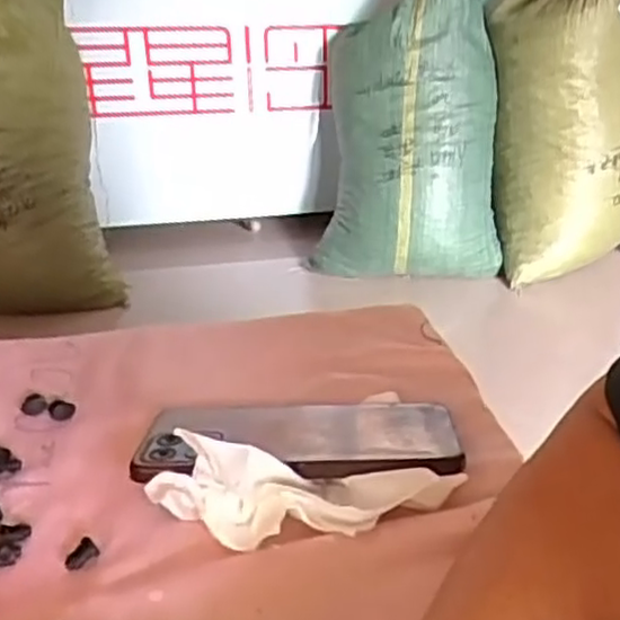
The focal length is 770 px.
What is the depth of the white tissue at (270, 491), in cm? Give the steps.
Edges: (175, 431), (468, 477)
Real span across the view: about 13.5 cm
Span in pixels = sqrt((468 - 175)^2 + (477 - 431)^2) = 297 px
Distance = focal length * real span / span in pixels = 770 * 13.5 / 297 = 35.0 cm
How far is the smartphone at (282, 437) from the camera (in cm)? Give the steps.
Edges: (138, 445), (459, 437)
Real span across the view: about 16.7 cm
Span in pixels = sqrt((459 - 138)^2 + (445 - 437)^2) = 321 px
Distance = focal length * real span / span in pixels = 770 * 16.7 / 321 = 40.1 cm
